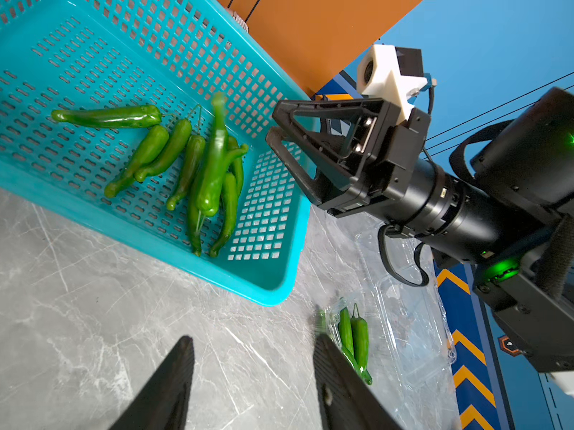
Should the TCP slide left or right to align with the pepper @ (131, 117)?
I'd say left.
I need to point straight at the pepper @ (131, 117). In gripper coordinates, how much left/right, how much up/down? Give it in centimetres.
Shift 14 cm left and 6 cm up.
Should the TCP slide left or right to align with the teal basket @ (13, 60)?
I'd say left.
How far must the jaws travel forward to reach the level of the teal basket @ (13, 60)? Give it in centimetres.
Roughly 20 cm ahead of the tips.
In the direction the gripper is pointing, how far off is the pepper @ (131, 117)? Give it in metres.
Around 0.21 m to go.
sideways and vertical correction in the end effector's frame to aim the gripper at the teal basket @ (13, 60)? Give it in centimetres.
It's 23 cm left and 11 cm up.
